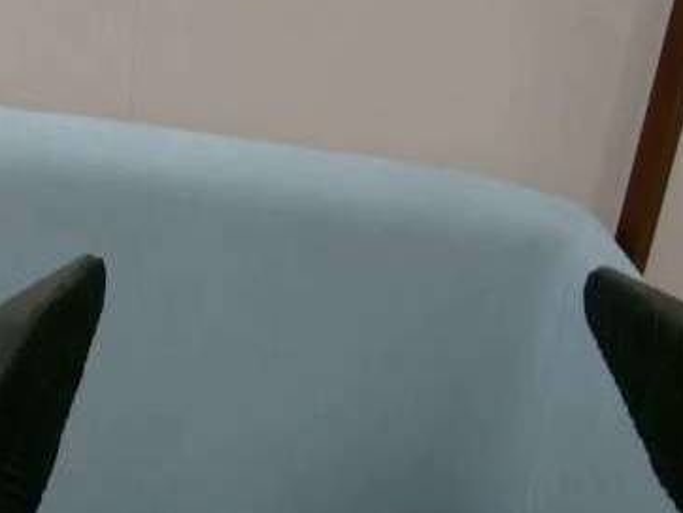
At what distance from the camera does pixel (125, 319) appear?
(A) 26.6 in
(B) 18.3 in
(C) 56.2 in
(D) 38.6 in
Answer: A
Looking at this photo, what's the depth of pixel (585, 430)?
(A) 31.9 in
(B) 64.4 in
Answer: A
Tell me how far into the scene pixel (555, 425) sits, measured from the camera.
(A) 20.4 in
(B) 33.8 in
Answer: B
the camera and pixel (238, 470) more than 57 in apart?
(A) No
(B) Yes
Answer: A
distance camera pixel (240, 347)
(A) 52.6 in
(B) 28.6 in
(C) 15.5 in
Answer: B
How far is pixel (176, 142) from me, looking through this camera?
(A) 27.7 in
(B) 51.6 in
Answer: A
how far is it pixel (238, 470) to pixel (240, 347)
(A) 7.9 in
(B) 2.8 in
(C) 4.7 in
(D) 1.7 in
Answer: C
